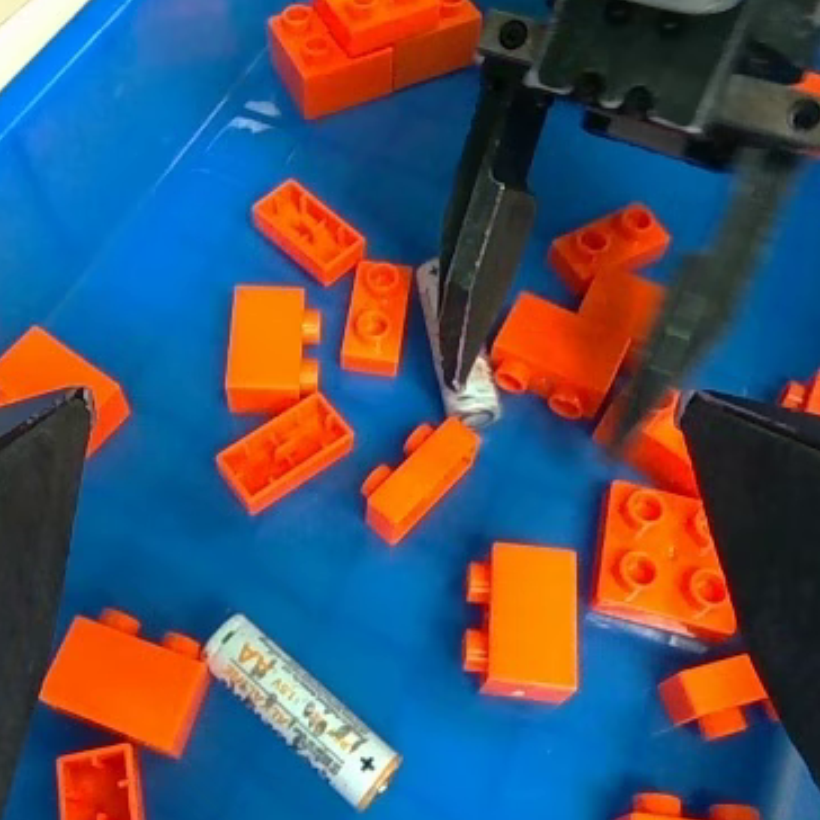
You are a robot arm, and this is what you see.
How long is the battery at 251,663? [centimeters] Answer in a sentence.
Lengthwise, the battery at 251,663 comes in at around 5 centimeters.
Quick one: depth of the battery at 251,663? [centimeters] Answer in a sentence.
The depth of the battery at 251,663 is 18 centimeters.
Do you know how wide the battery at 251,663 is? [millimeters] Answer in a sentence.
In reality, the battery at 251,663 is 12 millimeters wide.
